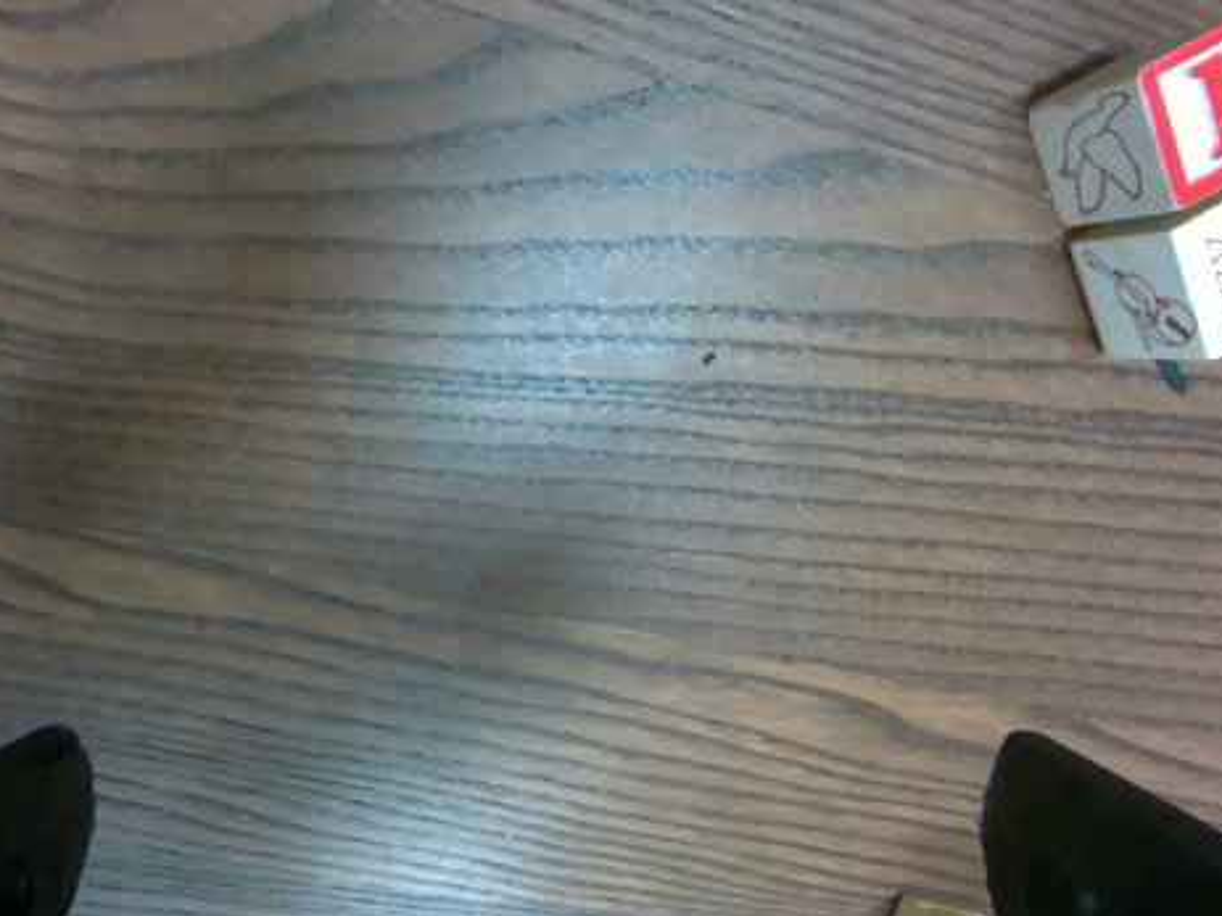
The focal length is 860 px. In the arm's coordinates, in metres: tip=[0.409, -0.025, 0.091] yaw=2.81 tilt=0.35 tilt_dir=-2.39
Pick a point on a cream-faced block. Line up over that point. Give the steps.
Cream-faced block: pixel (1199, 278)
Spot straight below the gripper: (447, 564)
Error right in the image ≈ 0.153 m
Error up in the image ≈ 0.064 m
Image right, in the arm's axes = (cos(yaw), sin(yaw)) = (cos(2.81), sin(2.81)) = (-0.946, 0.326)
Image up, in the arm's axes = (-sin(yaw), cos(yaw)) = (-0.326, -0.946)
Move = error right * image right + error up * image up = 0.153 * (-0.946, 0.326) + 0.064 * (-0.326, -0.946) = (-0.166, -0.011) m
New position = tip + move = (0.409, -0.025) + (-0.166, -0.011) = (0.243, -0.036) m
Distance to move = sqrt((-0.166)^2 + (-0.011)^2) = 0.166 m
Already lined up (within 0.02 m)? 0.166 >= 0.02, so no
